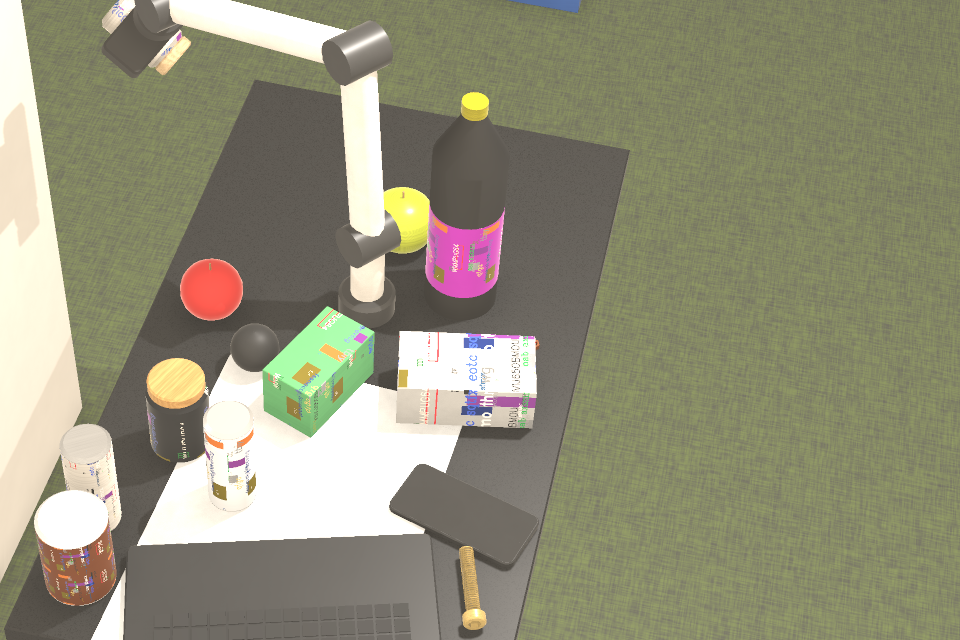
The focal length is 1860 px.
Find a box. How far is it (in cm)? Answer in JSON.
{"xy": [466, 379], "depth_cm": 209.6}
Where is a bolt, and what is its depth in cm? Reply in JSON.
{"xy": [470, 590], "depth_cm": 196.0}
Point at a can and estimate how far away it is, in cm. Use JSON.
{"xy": [230, 455], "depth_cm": 195.3}
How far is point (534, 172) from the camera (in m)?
2.429
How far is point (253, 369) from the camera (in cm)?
214.1
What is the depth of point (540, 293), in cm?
228.3
